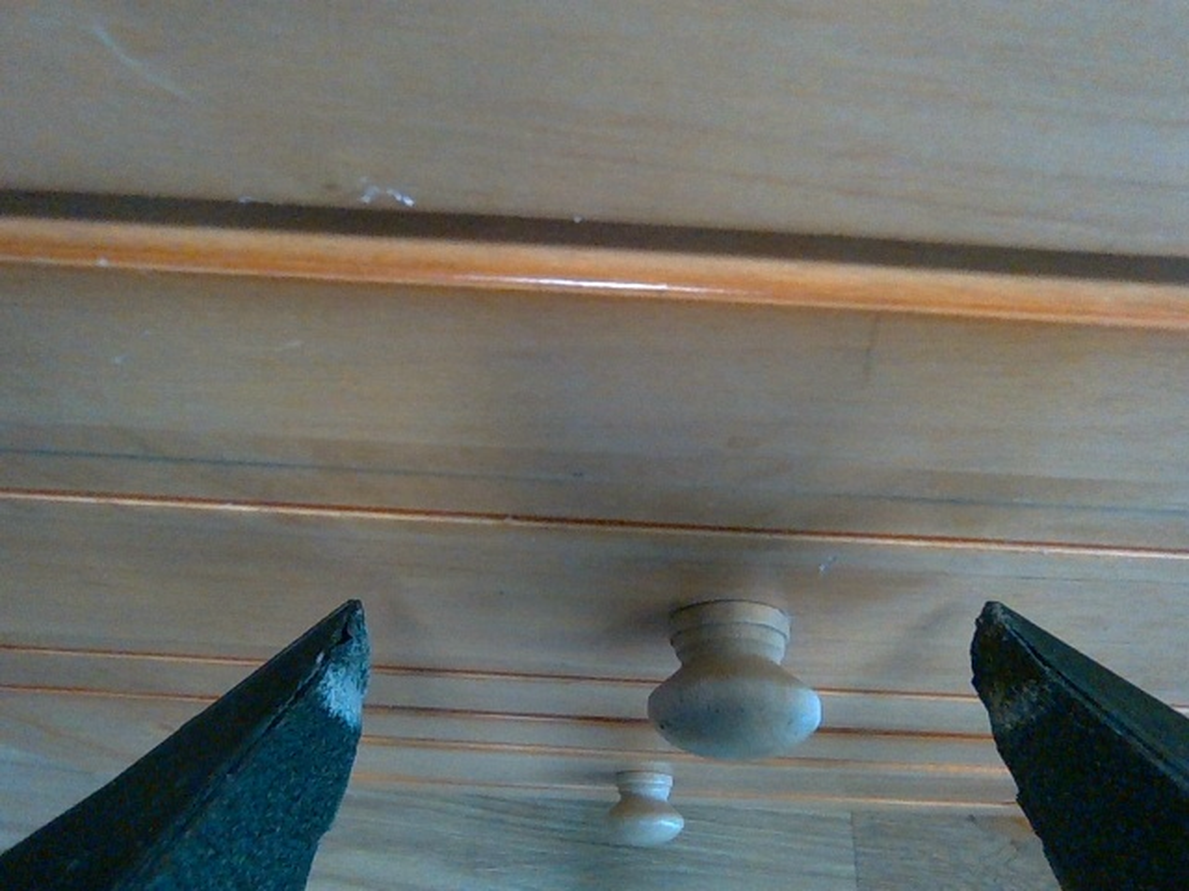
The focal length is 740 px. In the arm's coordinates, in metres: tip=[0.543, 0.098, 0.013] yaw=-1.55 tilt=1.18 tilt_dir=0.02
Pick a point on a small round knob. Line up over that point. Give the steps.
Small round knob: pixel (641, 821)
Where the gripper would land: (653, 620)
Error right in the image ≈ 0.008 m
Error up in the image ≈ 0.008 m (measured parallel to the ground, though from here the point appears below the landing spot)
Image right, in the arm's axes = (cos(yaw), sin(yaw)) = (cos(-1.55), sin(-1.55)) = (0.021, -1.000)
Image up, in the arm's axes = (-sin(yaw), cos(yaw)) = (1.000, 0.021)
Move = error right × image right + error up × image up = 0.008 × (0.021, -1.000) + 0.008 × (1.000, 0.021) = (0.008, -0.008) m
Target = tip + move = (0.543, 0.098) + (0.008, -0.008) = (0.551, 0.090) m
Distance to move = √(0.008² + (-0.008)²) = 0.011 m
Lined up to begin with (within 0.02 m)? 0.011 < 0.02, so yes
